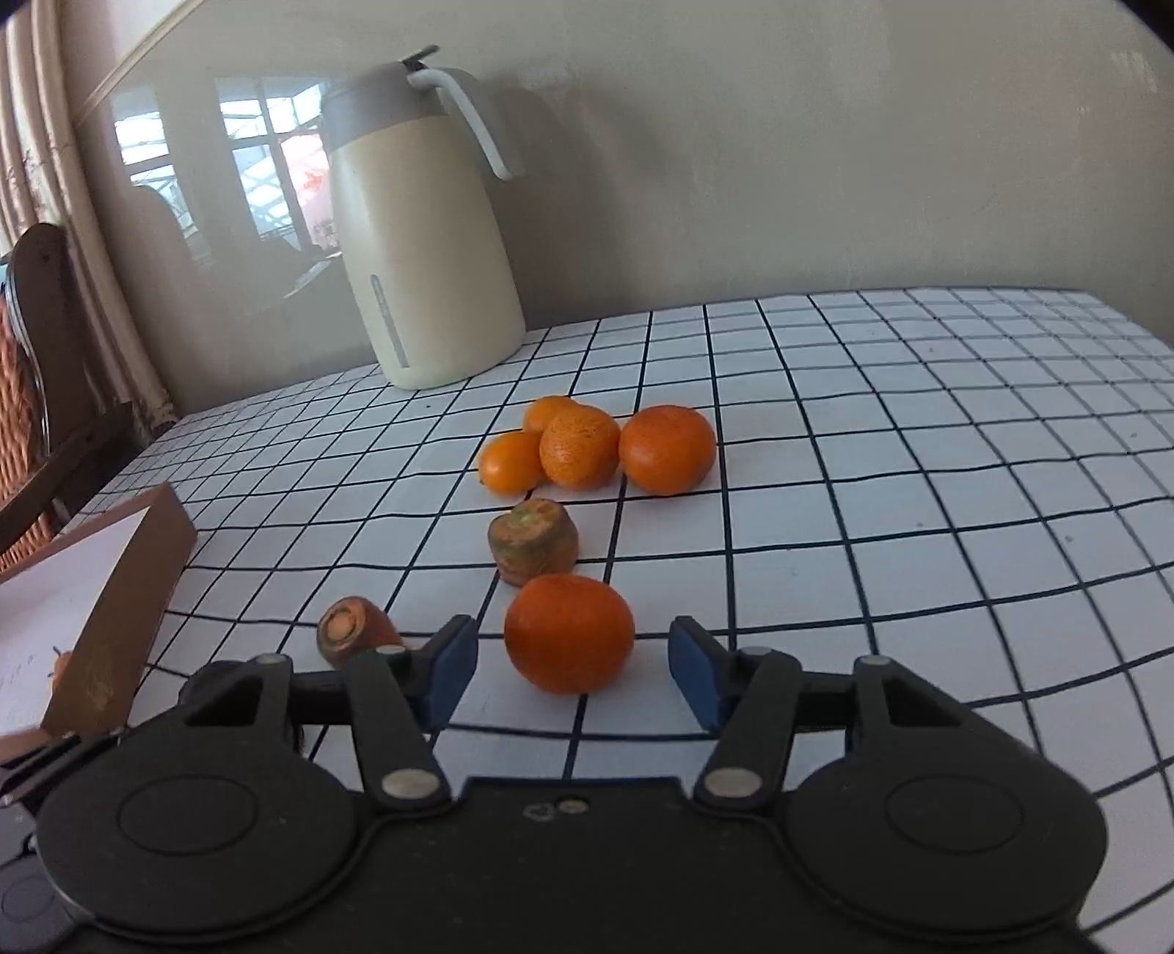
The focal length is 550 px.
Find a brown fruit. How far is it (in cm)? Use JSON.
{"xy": [536, 538], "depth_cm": 20.4}
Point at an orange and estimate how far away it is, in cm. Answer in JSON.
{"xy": [569, 627], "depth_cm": 15.3}
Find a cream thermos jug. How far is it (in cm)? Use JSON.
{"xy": [422, 246], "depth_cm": 36.6}
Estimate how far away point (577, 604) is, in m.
0.157
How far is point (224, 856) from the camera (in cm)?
3.8
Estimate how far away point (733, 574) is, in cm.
19.4
